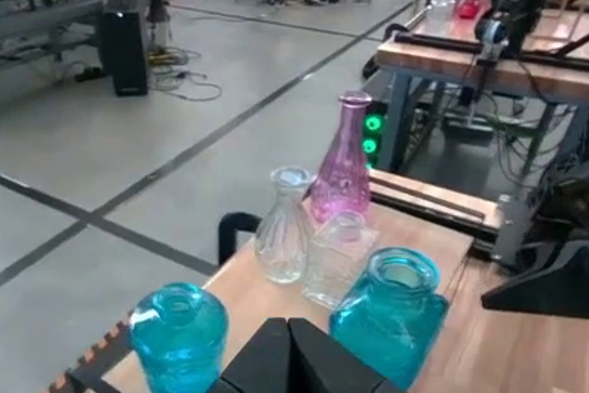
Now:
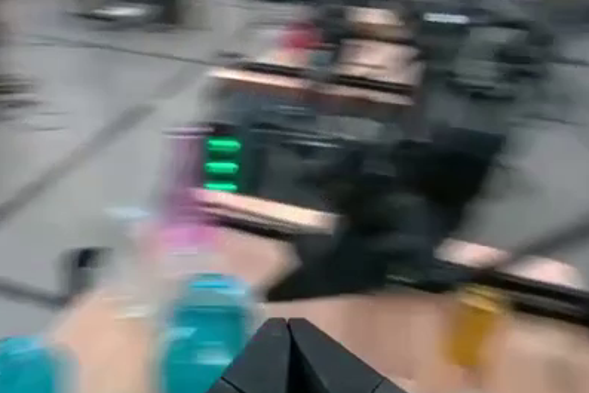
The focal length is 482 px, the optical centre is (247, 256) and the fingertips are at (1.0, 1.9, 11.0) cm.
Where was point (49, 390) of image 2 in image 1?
[215, 336]
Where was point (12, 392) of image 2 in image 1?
[178, 333]
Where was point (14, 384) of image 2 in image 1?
[180, 326]
